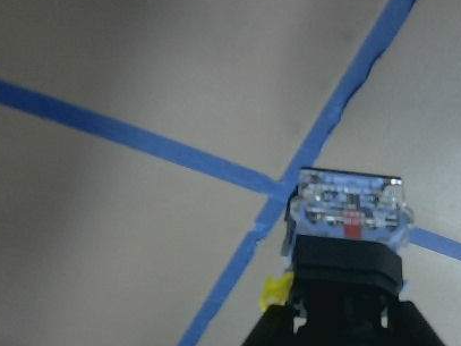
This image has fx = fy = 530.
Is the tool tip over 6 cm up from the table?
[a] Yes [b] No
[a]
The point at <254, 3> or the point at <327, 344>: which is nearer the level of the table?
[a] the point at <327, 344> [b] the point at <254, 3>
[b]
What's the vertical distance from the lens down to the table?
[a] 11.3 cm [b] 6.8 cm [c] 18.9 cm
[c]
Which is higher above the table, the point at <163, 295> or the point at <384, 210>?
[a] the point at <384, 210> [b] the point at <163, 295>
[a]
